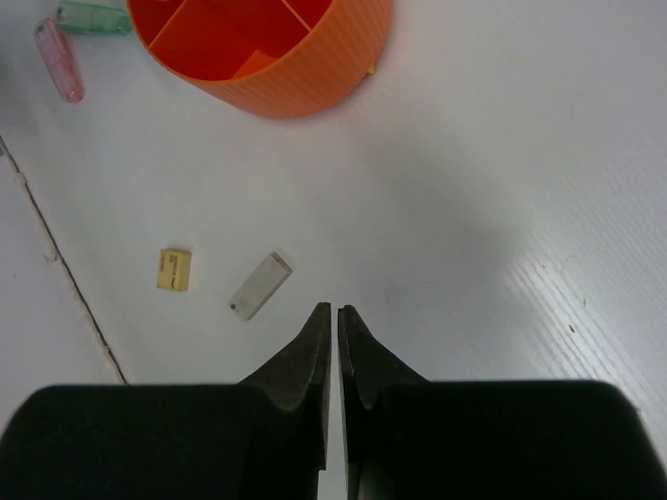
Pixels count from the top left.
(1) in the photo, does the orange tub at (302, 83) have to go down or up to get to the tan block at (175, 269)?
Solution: down
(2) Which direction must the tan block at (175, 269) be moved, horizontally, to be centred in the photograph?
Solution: right
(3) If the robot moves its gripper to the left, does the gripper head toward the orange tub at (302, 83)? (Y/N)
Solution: Y
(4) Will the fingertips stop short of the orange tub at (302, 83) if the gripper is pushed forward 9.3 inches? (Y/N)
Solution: N
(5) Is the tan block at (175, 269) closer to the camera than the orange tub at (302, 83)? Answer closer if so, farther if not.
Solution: farther
